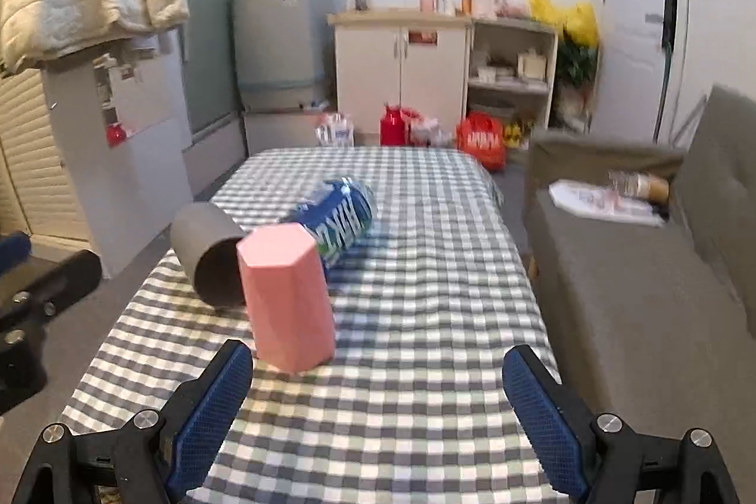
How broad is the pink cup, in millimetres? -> 55 millimetres
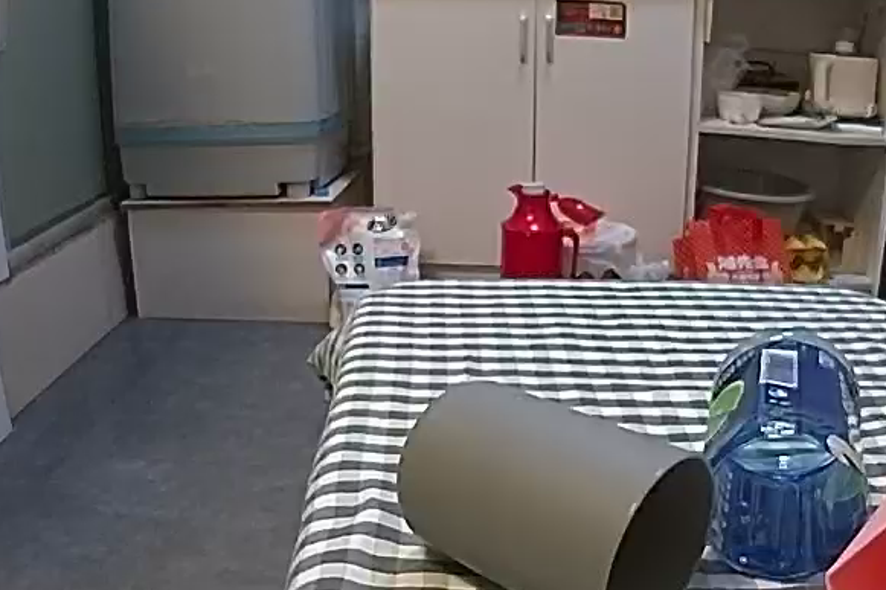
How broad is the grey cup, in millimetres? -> 65 millimetres
